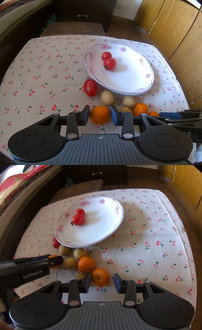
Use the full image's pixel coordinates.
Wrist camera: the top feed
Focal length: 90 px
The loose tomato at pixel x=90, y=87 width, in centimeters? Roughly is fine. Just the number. 3
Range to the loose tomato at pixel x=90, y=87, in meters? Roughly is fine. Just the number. 0.18
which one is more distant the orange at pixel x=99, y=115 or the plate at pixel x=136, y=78 plate
